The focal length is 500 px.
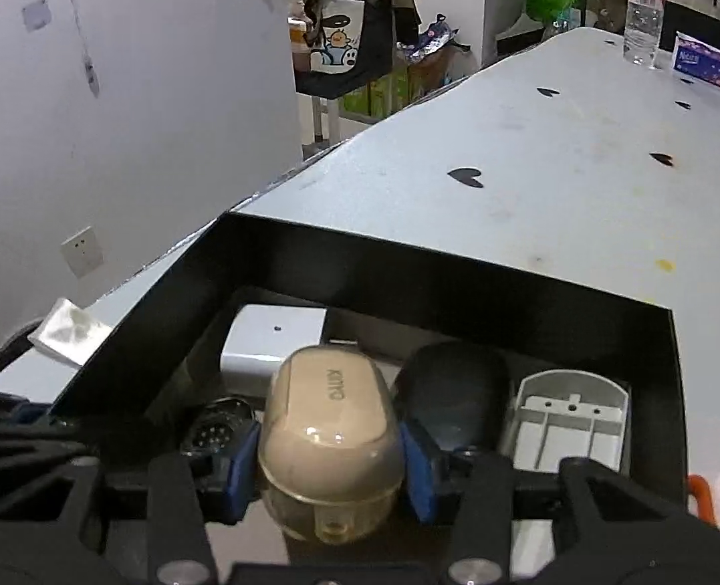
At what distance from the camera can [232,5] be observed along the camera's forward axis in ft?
3.402

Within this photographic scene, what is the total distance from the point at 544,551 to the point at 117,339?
0.172 m

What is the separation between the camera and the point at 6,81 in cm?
70.3

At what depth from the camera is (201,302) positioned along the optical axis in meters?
0.214

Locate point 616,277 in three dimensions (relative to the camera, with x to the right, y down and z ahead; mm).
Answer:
(164, -11, 290)

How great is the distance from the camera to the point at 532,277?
7.27 inches

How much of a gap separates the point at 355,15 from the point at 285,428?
4.650 feet

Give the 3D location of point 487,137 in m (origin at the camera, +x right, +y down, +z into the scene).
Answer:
(0.118, -0.142, 0.431)

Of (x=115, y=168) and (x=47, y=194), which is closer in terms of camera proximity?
(x=47, y=194)

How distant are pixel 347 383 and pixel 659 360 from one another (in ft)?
0.409

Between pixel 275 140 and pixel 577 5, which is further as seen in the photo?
pixel 577 5

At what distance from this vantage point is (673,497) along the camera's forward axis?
12.0 centimetres

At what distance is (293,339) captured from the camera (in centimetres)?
21.4

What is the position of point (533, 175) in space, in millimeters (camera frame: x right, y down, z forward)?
(141, -95, 380)

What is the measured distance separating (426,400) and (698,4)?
6.533 ft

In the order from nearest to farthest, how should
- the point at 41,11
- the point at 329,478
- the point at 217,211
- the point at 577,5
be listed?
the point at 329,478, the point at 41,11, the point at 217,211, the point at 577,5

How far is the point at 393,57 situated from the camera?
1.543m

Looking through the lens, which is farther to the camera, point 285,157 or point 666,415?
point 285,157

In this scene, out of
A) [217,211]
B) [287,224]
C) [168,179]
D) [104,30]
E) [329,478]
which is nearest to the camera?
[329,478]

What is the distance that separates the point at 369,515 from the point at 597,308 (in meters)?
0.122

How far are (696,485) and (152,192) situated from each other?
3.868ft

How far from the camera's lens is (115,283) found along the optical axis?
3.676 ft

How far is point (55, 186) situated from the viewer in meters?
0.891
